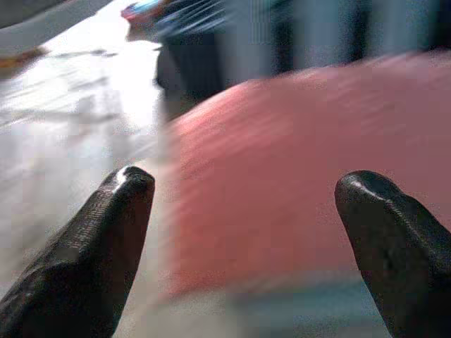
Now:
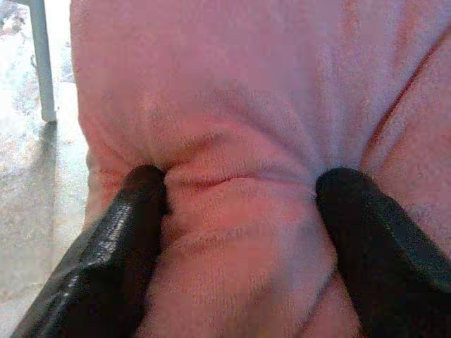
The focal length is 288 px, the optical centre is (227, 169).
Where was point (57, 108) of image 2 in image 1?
hidden
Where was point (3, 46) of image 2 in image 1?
[87, 155]
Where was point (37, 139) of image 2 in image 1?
hidden
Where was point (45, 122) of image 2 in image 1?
hidden
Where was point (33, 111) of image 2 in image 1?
hidden
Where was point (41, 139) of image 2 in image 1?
hidden
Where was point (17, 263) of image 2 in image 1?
hidden
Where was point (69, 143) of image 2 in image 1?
hidden
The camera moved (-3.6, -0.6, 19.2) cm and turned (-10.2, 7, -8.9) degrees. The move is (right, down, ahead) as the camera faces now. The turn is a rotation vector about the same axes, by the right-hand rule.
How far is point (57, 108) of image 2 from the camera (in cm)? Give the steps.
In image 1: hidden, so can't triangulate
Estimated depth ≈ 52.5 cm
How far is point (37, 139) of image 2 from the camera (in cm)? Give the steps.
In image 1: hidden, so can't triangulate
Estimated depth ≈ 49.1 cm
